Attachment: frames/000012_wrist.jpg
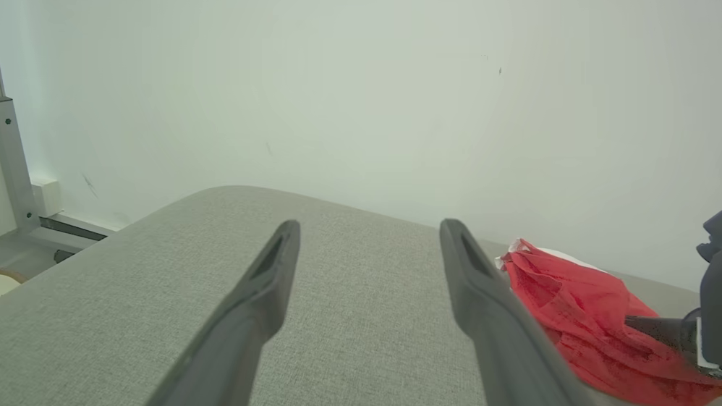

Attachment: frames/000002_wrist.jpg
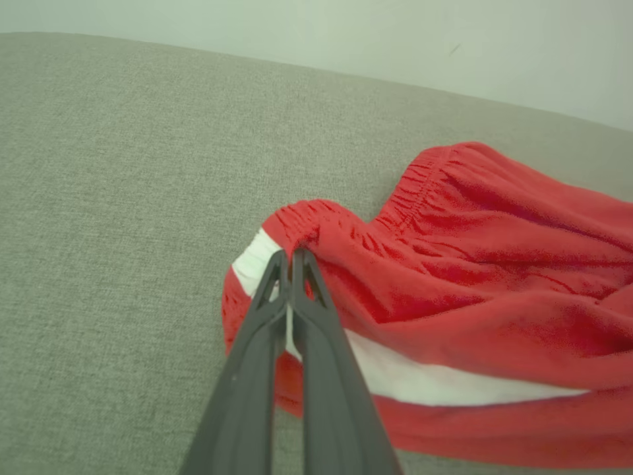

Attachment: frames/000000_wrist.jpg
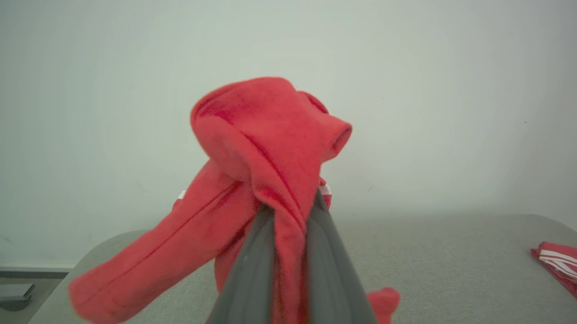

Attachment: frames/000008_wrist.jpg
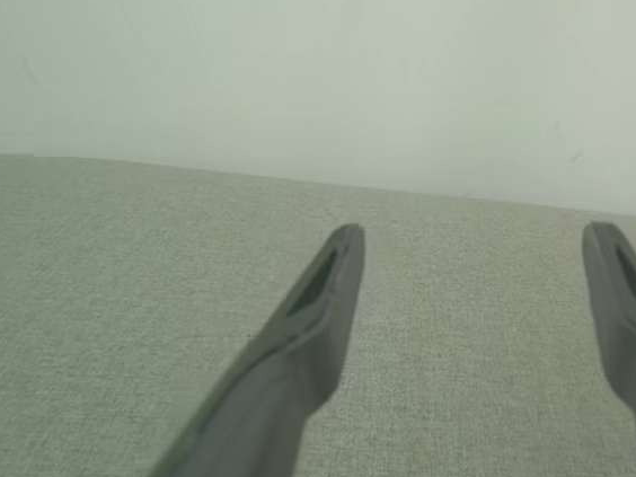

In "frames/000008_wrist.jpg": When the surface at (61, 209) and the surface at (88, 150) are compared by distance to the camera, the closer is the surface at (61, 209).
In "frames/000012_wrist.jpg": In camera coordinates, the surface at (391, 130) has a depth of 67.2 cm.
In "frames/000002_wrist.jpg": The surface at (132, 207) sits 17.1 cm from the camera.
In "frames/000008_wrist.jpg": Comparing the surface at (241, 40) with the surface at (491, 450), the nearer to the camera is the surface at (491, 450).
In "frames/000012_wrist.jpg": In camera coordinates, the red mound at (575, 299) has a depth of 30.6 cm.
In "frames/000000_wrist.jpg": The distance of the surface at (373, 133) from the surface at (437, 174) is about 23.8 cm.
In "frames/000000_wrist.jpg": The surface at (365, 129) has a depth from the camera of 51.9 cm.
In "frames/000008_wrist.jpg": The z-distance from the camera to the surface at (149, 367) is 28.6 cm.
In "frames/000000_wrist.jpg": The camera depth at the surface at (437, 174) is 59.2 cm.
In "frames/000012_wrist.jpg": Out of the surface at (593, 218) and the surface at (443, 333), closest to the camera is the surface at (443, 333).
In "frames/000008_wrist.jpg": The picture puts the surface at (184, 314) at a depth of 31.9 cm.
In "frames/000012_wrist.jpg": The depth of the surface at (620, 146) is 59.8 cm.
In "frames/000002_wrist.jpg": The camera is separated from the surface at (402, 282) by 13.3 cm.
